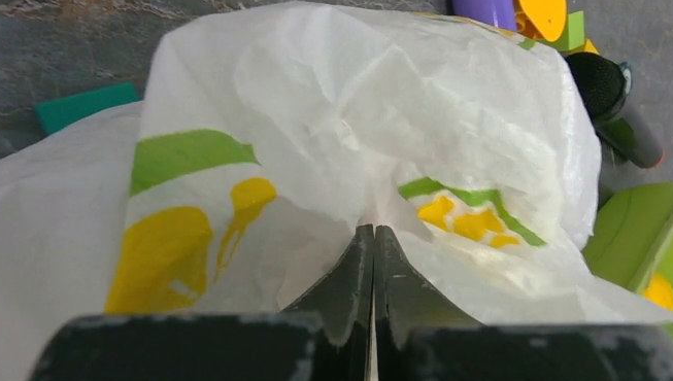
Comparing how far the spot at column 491, row 91 and the spot at column 632, row 32 are from the camera, the farther is the spot at column 632, row 32.
